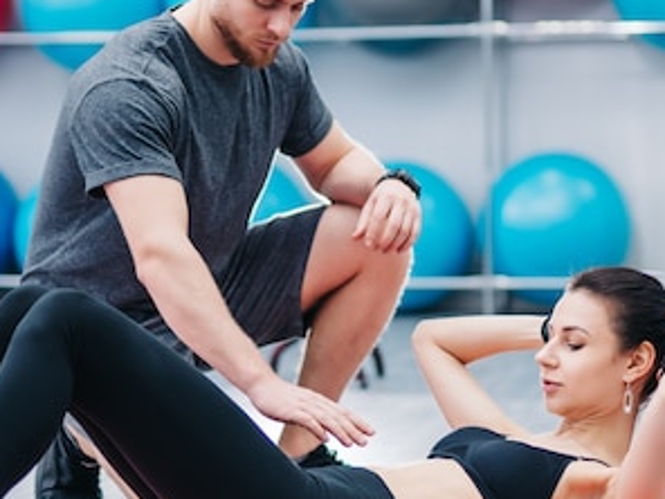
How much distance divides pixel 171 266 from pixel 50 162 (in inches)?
15.4

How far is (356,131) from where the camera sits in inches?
274

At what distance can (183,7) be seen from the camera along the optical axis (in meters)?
2.83

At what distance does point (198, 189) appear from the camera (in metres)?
2.79

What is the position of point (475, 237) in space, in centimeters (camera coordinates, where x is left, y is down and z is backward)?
(-51, -5, -660)

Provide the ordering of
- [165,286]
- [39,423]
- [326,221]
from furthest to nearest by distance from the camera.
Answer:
1. [326,221]
2. [165,286]
3. [39,423]

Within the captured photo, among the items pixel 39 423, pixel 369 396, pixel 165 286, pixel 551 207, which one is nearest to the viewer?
pixel 39 423

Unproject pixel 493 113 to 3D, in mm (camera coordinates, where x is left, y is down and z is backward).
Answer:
(-592, -502, -6775)

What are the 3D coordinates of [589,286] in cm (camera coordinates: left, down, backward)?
(-32, 5, -231)

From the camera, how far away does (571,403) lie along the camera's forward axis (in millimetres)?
2336

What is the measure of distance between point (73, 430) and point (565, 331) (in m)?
1.02

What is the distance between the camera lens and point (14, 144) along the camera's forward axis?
7.15 meters

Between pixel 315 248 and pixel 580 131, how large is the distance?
3.95 m

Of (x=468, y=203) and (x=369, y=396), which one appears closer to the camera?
(x=369, y=396)

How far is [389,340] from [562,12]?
154 cm

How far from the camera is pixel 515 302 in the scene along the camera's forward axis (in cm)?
679

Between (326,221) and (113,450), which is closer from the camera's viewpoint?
(113,450)

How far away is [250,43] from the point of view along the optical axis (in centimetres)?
267

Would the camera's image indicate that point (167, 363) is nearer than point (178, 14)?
Yes

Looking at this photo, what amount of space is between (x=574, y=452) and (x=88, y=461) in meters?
1.04

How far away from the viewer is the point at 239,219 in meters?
2.91

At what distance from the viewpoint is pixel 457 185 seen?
6.86 m

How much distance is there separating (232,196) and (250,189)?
5 cm
